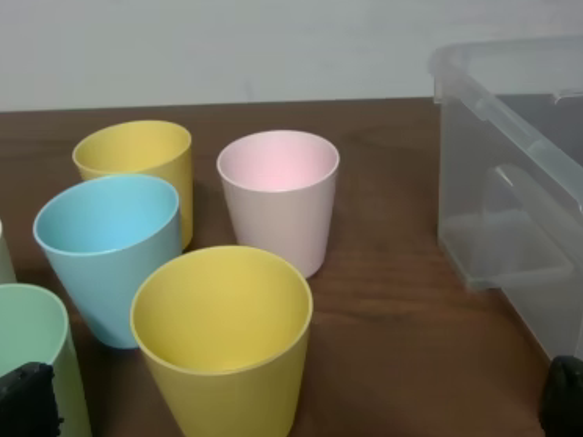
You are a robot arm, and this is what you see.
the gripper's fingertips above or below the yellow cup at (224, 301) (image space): below
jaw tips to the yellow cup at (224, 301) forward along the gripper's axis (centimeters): 13.5
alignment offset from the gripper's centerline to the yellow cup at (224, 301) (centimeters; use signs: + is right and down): -3.1, 8.1
